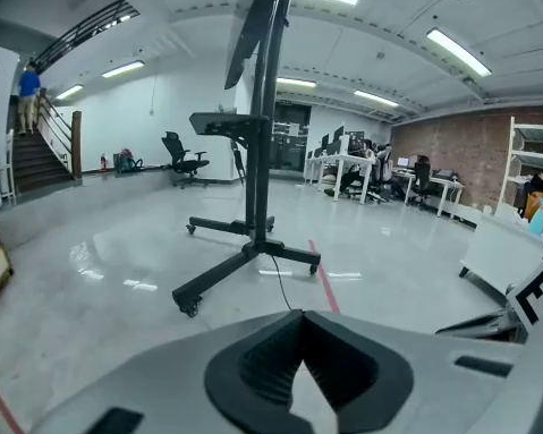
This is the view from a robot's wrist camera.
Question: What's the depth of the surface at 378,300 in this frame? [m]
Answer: 0.563

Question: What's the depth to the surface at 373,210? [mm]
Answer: 2322

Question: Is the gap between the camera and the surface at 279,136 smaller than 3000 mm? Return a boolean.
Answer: False

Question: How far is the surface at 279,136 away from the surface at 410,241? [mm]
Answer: 5054

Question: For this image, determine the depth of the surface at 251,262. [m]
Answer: 0.837

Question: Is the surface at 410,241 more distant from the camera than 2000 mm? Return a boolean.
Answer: False

